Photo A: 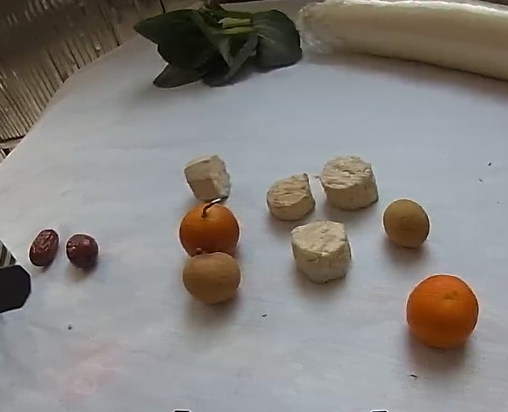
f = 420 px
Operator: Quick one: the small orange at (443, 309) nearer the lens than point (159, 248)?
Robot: yes
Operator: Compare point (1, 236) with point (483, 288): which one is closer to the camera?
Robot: point (483, 288)
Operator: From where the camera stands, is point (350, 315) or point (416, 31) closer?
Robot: point (350, 315)
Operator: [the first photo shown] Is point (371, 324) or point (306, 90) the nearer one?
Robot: point (371, 324)
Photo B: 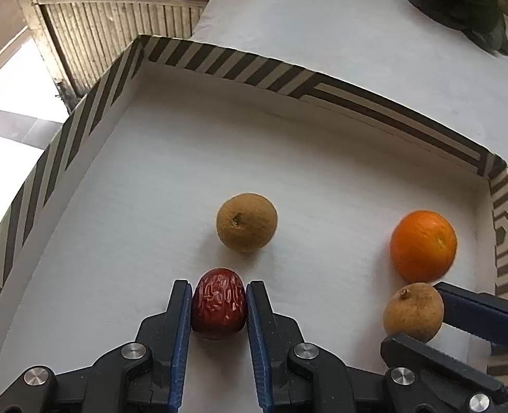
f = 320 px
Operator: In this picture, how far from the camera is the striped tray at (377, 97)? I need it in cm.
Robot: 14.7 cm
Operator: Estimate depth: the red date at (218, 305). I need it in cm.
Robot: 10.9 cm
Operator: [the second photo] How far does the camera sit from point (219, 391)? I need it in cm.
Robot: 11.2 cm
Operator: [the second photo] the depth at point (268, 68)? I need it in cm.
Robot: 15.2 cm
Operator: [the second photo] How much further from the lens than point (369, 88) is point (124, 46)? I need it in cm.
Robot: 56.3 cm
